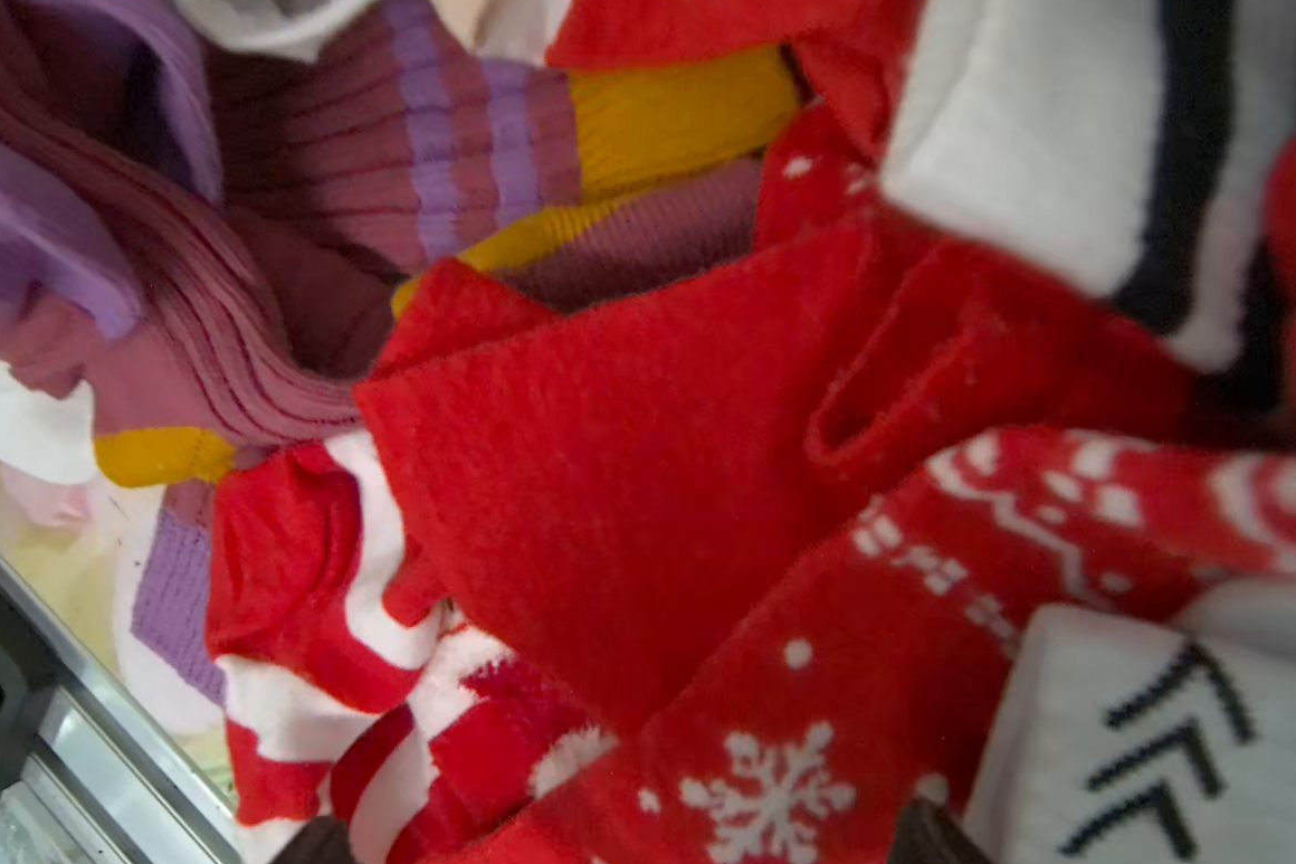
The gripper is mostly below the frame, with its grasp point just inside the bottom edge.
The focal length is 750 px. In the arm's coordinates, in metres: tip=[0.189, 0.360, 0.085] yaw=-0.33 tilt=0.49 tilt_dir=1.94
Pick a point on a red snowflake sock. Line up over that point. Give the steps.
Red snowflake sock: pixel (761, 816)
Spot straight below the gripper: (637, 816)
Gap right in the picture ~ 0.016 m
Gap up in the picture ~ 0.001 m
Picture right, in the arm's axes = (cos(yaw), sin(yaw)) = (cos(-0.33), sin(-0.33)) = (0.946, -0.324)
Picture up, in the arm's axes = (-sin(yaw), cos(yaw)) = (0.324, 0.946)
Move = gap right * picture right + gap up * picture up = 0.016 * (0.946, -0.324) + 0.001 * (0.324, 0.946) = (0.015, -0.004) m
New position = tip + move = (0.189, 0.360) + (0.015, -0.004) = (0.204, 0.356) m
Length of the move = sqrt(0.015**2 + (-0.004)**2) = 0.016 m
Lined up to begin with (within 0.02 m)? 0.016 < 0.02, so yes
